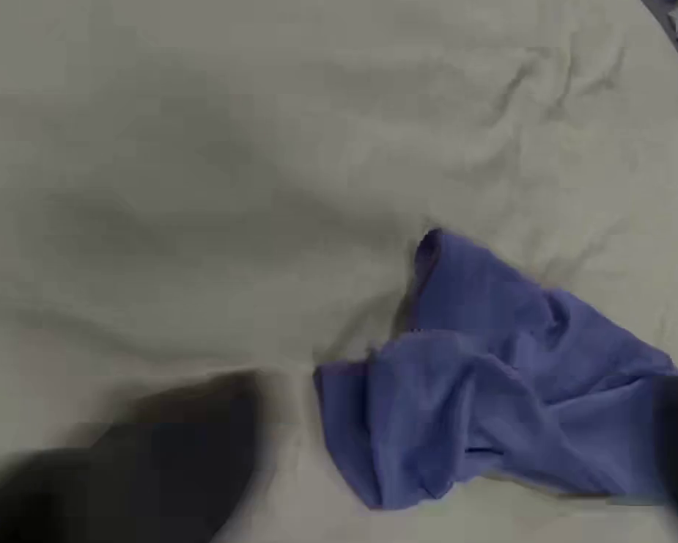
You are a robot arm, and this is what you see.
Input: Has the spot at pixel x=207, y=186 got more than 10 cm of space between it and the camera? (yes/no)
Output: Yes
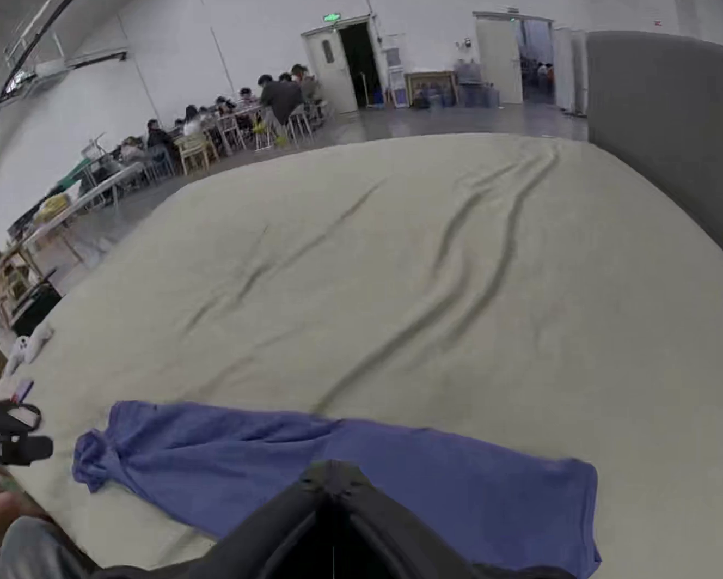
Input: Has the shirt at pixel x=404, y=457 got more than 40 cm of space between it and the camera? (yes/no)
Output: No
